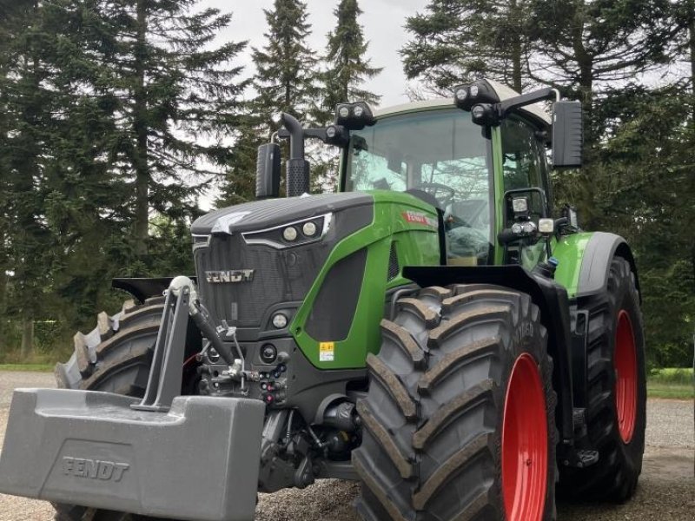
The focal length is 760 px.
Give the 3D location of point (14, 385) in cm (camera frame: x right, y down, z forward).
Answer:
(-706, 266, 1609)

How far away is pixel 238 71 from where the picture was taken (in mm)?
23422

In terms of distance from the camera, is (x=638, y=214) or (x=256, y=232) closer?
(x=256, y=232)

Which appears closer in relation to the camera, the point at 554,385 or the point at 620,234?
the point at 554,385

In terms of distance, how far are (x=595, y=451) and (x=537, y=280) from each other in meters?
1.69

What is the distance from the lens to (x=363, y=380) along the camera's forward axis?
384 cm

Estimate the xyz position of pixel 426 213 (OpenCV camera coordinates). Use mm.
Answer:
(460, -277, 4441)

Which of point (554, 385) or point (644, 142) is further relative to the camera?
point (644, 142)

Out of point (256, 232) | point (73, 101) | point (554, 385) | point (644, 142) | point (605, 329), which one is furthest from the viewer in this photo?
point (73, 101)

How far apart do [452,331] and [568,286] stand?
2110 mm

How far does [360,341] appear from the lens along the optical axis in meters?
3.82

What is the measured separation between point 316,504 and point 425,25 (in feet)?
54.9

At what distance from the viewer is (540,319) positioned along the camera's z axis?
4.29 m

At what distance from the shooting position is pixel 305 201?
3.90 m

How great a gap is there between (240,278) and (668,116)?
47.7 ft

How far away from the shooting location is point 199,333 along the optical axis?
4.27 metres

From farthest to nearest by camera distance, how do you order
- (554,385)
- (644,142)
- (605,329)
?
(644,142)
(605,329)
(554,385)

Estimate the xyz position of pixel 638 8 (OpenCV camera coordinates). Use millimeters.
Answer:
(6296, -5467, 16453)

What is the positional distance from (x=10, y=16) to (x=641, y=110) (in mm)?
21849

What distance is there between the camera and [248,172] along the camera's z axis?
2273 centimetres

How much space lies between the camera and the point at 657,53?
17.1m

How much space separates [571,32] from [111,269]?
13.3 meters

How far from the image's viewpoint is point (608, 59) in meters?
17.7
